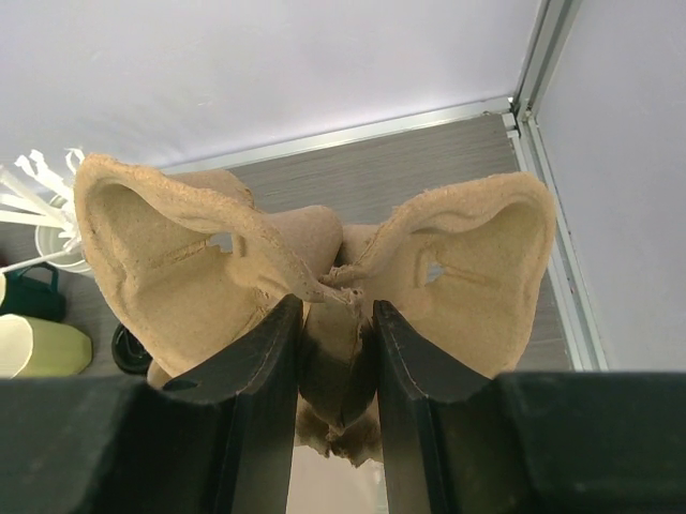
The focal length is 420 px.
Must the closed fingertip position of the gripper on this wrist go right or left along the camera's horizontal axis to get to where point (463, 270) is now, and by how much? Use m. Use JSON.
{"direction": "right", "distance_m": 0.053}

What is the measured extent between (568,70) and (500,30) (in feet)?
0.317

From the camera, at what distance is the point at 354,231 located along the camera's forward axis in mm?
158

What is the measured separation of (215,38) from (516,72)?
39.7 cm

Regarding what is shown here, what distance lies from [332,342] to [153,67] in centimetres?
51.1

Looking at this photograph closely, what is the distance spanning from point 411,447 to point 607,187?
46.0 cm

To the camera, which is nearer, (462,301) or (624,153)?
(462,301)

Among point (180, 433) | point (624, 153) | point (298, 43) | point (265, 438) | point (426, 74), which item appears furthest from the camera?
point (426, 74)

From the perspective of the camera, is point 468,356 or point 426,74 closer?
point 468,356

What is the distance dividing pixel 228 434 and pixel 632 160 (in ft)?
1.443

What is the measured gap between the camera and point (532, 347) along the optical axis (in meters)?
0.501

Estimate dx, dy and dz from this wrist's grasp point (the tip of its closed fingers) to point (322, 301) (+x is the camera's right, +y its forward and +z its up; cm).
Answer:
(-0.4, -3.0, 0.5)

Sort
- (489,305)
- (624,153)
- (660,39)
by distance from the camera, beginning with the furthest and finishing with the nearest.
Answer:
1. (624,153)
2. (660,39)
3. (489,305)

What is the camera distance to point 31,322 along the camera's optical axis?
1.677ft

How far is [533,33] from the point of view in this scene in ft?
1.669

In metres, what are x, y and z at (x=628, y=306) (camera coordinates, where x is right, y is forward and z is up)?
(0.293, 0.429, -0.052)

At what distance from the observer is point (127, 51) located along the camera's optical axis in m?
0.478

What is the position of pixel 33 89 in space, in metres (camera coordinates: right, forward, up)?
(-0.384, 0.514, 0.207)

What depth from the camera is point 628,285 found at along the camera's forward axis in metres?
0.422

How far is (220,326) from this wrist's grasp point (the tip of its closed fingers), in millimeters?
56

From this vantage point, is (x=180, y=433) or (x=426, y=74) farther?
(x=426, y=74)

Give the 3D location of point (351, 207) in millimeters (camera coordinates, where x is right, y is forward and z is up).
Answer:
(9, 599, 70)

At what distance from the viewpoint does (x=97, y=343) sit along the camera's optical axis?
609 mm

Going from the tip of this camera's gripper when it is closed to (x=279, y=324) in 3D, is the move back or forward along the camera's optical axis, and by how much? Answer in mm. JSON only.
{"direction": "back", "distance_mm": 38}

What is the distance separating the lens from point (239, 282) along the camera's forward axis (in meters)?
0.179

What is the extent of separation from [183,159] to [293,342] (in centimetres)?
64.9

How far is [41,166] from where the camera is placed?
18.76 inches
